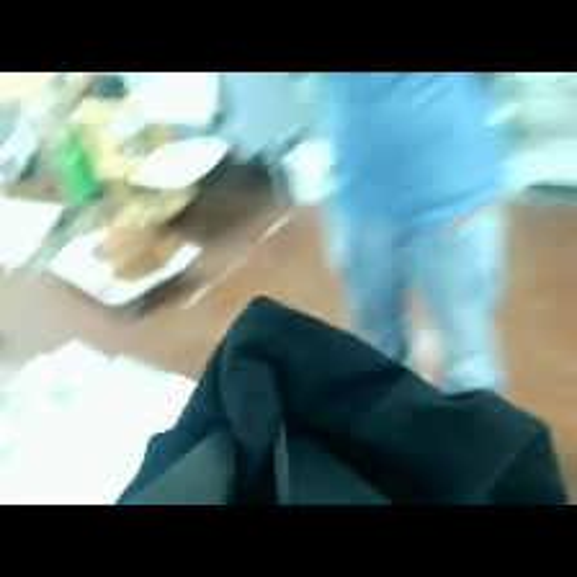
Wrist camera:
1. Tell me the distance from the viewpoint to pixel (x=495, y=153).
1.041 meters
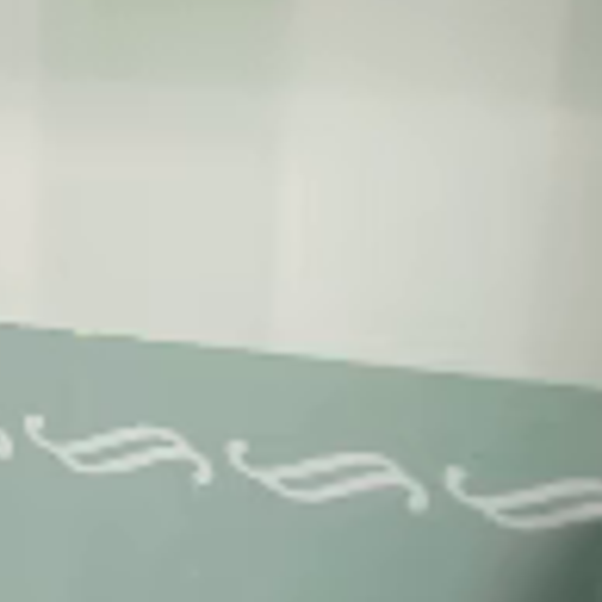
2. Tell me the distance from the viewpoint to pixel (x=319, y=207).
0.229 meters
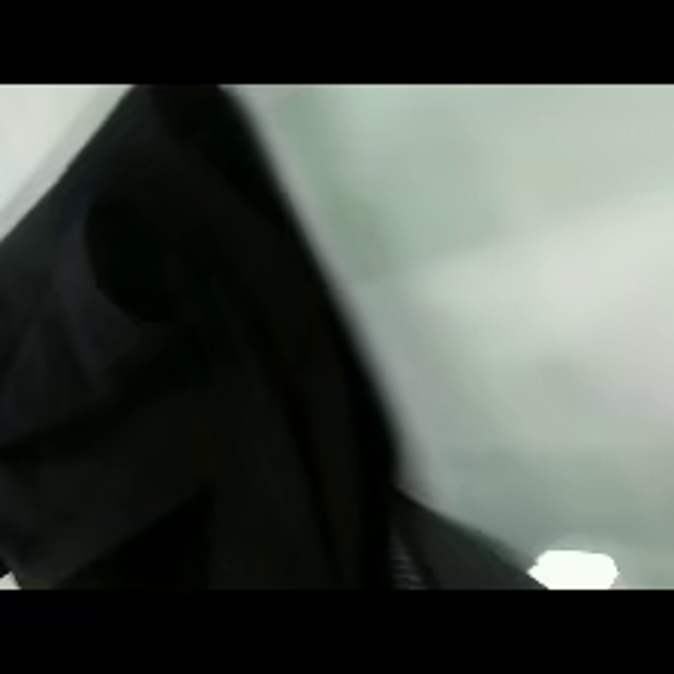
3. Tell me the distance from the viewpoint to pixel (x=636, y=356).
0.121 meters
